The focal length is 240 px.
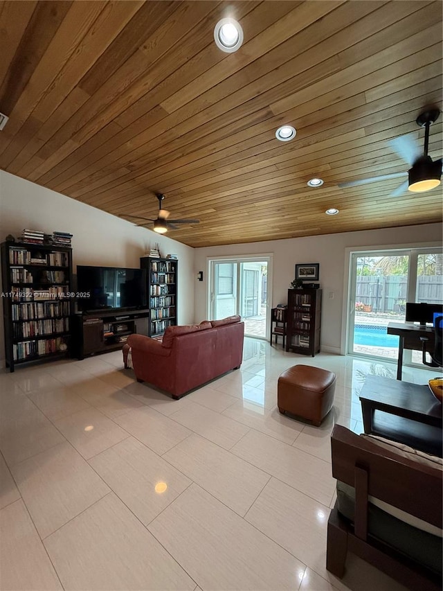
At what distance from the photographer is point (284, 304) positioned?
5277mm

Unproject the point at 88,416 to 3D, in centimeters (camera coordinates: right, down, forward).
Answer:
(-138, 126, 247)

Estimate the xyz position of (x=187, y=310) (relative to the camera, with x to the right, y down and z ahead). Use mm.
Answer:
(-977, 423, 6906)

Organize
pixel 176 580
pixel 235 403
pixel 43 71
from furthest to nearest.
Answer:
pixel 235 403, pixel 43 71, pixel 176 580

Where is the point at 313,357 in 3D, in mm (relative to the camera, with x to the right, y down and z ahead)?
(1744, 1171, 4512)

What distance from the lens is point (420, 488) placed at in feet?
2.77

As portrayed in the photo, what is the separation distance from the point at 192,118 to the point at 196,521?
3.07m

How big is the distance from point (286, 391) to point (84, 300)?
3859mm

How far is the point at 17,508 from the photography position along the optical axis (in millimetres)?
1489

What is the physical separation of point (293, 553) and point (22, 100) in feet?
13.3

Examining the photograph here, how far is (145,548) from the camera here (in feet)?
4.20

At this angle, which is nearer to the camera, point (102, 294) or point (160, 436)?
point (160, 436)

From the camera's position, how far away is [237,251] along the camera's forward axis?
6.05 m

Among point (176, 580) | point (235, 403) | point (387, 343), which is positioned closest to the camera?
point (176, 580)

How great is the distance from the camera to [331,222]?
4.14 meters

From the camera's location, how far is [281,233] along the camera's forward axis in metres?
4.93

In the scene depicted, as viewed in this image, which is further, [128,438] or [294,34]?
[128,438]

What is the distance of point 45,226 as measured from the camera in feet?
13.7

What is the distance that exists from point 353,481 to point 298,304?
3911 millimetres

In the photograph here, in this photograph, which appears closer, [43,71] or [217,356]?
[43,71]

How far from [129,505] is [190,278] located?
579cm

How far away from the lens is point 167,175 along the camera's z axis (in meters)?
3.18

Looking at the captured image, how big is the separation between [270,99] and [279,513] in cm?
296
